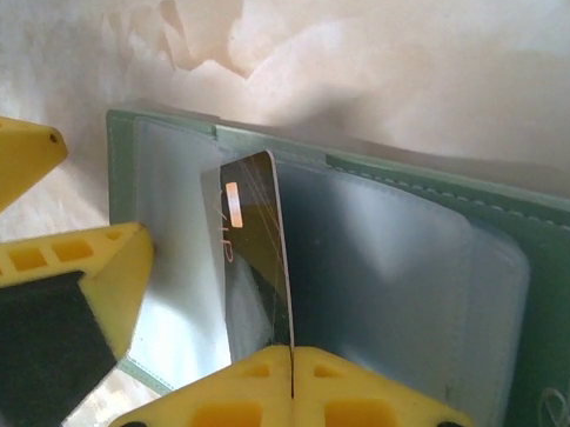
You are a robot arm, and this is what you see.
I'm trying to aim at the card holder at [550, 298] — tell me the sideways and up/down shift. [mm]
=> In its own frame, the gripper should go toward the card holder at [550, 298] by 42 millimetres right and 25 millimetres up.
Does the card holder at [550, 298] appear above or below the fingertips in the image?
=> The card holder at [550, 298] appears above the fingertips in the image.
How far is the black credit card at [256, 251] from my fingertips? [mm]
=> The black credit card at [256, 251] lies roughly 28 millimetres from the fingertips.
